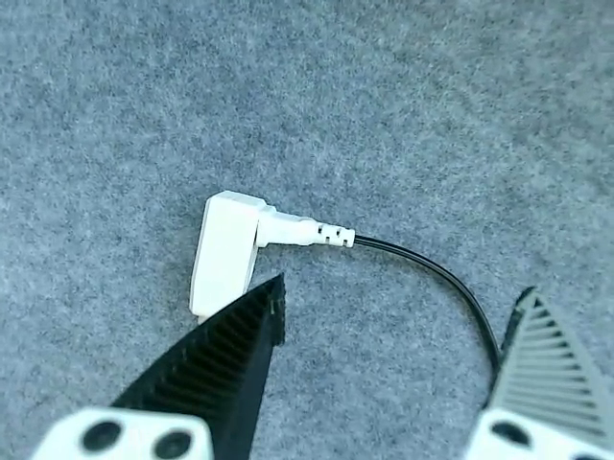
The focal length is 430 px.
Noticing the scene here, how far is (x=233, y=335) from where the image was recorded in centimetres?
10.6

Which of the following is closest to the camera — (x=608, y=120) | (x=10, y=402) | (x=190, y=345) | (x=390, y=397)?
(x=190, y=345)

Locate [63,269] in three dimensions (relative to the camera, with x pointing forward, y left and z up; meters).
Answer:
(0.202, 0.113, -0.017)

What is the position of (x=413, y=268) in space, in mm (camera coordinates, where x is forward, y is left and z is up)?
(181, -45, -15)

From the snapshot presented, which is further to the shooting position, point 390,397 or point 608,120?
point 390,397

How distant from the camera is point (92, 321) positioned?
0.205m

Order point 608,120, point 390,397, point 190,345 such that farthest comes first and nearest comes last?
point 390,397 → point 608,120 → point 190,345

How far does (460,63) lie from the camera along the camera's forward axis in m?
0.166

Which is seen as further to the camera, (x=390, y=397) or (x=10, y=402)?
(x=10, y=402)

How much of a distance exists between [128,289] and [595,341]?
20.1 centimetres

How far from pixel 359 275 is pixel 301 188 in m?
0.044

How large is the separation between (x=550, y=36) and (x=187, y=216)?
0.160 m

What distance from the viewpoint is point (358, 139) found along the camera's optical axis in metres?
0.176

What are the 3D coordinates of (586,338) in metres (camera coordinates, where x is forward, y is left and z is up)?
(0.176, -0.113, -0.043)

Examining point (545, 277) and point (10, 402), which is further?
point (10, 402)

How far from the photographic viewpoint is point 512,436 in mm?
74

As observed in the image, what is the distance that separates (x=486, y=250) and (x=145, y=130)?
0.151m

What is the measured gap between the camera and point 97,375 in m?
0.209

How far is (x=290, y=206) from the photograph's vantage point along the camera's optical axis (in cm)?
18.4

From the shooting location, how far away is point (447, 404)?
0.188 meters

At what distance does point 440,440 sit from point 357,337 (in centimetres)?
5.8

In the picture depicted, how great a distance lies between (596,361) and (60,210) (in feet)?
0.785

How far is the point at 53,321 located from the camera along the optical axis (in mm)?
207
